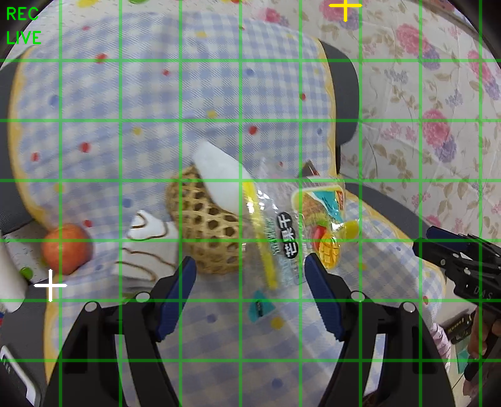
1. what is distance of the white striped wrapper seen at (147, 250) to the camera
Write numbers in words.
Eight inches
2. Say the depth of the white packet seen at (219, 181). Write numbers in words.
Eight inches
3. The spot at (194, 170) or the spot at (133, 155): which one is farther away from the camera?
The spot at (194, 170)
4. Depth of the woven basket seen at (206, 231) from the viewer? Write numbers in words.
Seven inches
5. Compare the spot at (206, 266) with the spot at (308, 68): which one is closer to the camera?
The spot at (206, 266)
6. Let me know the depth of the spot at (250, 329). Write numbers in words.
Six inches
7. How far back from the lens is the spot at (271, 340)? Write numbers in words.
Six inches
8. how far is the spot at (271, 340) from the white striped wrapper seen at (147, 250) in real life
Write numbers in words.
Six inches
